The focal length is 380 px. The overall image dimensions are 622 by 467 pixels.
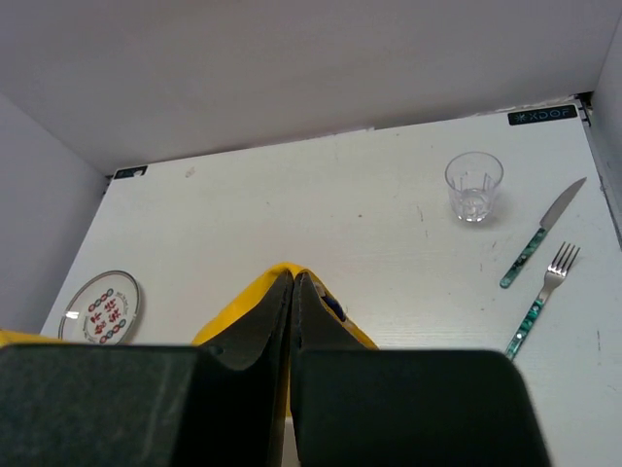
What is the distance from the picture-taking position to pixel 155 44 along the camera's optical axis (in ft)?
2.346

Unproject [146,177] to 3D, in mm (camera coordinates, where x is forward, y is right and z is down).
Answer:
(999, -435, -163)

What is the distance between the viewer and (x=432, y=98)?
754 millimetres

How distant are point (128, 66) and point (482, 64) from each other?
0.686 m

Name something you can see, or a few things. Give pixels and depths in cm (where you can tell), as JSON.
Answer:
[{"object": "round plate", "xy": [100, 307], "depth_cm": 81.4}, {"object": "knife", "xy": [542, 233], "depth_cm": 58.1}, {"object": "clear glass", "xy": [473, 187]}, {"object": "white worktop", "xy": [321, 214], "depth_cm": 74.6}]

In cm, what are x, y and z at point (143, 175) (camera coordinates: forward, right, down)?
(100.6, -44.6, -16.9)

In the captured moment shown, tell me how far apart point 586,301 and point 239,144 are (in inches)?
29.81

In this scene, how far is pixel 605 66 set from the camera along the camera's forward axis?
0.646 m

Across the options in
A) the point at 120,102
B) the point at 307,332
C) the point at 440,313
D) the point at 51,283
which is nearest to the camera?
the point at 307,332

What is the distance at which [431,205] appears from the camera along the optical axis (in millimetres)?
675

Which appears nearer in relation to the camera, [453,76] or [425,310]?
[425,310]

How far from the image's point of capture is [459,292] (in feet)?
1.910

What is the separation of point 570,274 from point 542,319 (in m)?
0.081

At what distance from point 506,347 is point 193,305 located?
1.780 feet

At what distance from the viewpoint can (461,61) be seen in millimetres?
679

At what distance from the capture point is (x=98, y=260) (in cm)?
89.6

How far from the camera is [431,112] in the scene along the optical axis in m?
0.782

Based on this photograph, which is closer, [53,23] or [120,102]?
[53,23]
